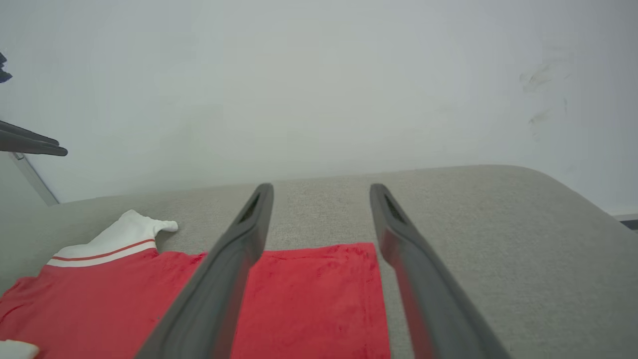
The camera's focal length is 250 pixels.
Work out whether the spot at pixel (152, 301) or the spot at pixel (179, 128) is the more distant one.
the spot at pixel (179, 128)
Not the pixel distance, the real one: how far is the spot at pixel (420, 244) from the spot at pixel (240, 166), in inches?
24.5 inches
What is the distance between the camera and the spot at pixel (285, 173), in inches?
25.4 inches
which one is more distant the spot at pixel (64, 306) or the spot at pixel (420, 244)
the spot at pixel (64, 306)
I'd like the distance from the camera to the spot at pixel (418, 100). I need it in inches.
20.9 inches
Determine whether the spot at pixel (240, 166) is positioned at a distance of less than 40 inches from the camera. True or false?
true
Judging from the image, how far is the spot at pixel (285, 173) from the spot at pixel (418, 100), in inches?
14.2 inches
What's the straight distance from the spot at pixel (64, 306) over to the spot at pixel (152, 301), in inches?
4.4 inches
